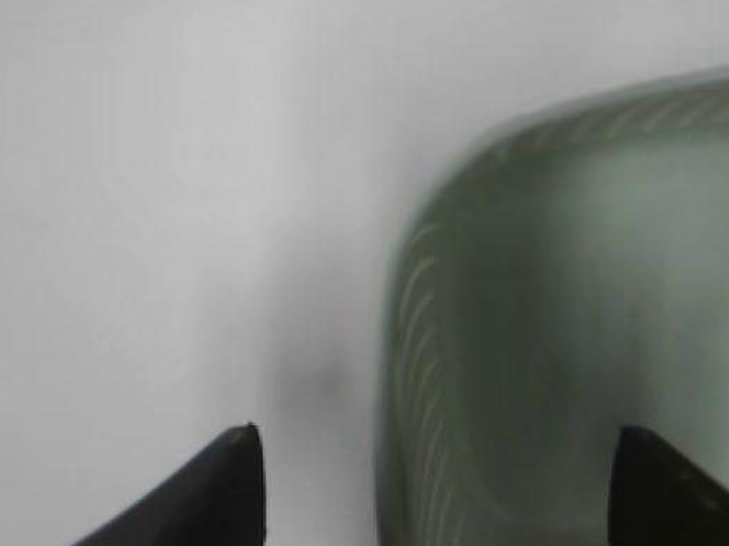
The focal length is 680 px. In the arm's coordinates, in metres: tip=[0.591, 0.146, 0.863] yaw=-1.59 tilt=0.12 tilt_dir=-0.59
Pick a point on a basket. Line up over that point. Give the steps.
Basket: pixel (589, 331)
Spot straight below the gripper: (414, 328)
Gap right in the picture ≈ 0.054 m
Gap up in the picture ≈ 0.000 m
Picture right, in the arm's axes = (cos(yaw), sin(yaw)) = (cos(-1.59), sin(-1.59)) = (-0.019, -1.000)
Picture up, in the arm's axes = (-sin(yaw), cos(yaw)) = (1.000, -0.019)
Move = gap right * picture right + gap up * picture up = 0.054 * (-0.019, -1.000) + 0.000 * (1.000, -0.019) = (-0.001, -0.054) m
Goal = tip + move = (0.591, 0.146) + (-0.001, -0.054) = (0.590, 0.092) m
Length of the move = sqrt((-0.001)^2 + (-0.054)^2) = 0.054 m
Lined up already (within 0.02 m)? 0.054 >= 0.02, so no
